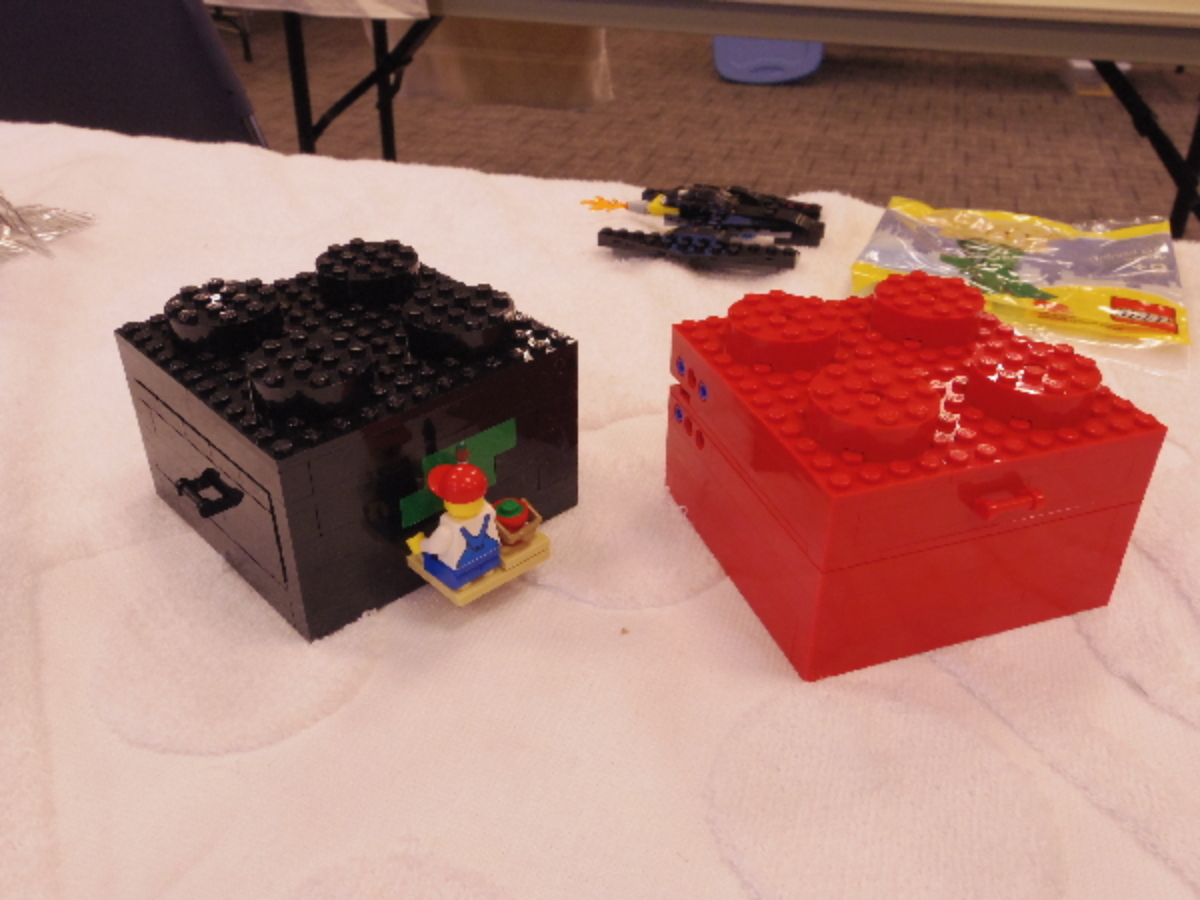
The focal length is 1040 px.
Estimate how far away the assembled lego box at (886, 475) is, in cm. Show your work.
Endpoints: (667, 437), (1165, 437)
Real size ≈ 14.3 cm
Apparent size = 1165 - 667 = 498 px
Distance = focal length · real size / apparent size = 1040 · 14.3 / 498 = 29.9 cm
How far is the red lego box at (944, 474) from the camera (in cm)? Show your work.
Endpoints: (665, 455), (1159, 455)
Real size ≈ 14.2 cm
Apparent size = 1159 - 665 = 494 px
Distance = focal length · real size / apparent size = 1040 · 14.2 / 494 = 29.9 cm
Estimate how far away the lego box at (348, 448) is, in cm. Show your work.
Endpoints: (196, 532), (571, 337)
Real size ≈ 12.5 cm
Apparent size = √((571 - 196)² + (532 - 337)²) = 423 px
Distance = focal length · real size / apparent size = 1040 · 12.5 / 423 = 30.7 cm
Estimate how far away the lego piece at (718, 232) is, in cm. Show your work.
Endpoints: (600, 230), (824, 228)
Real size ≈ 11.5 cm
Apparent size = √((824 - 600)² + (230 - 228)²) = 224 px
Distance = focal length · real size / apparent size = 1040 · 11.5 / 224 = 53.4 cm
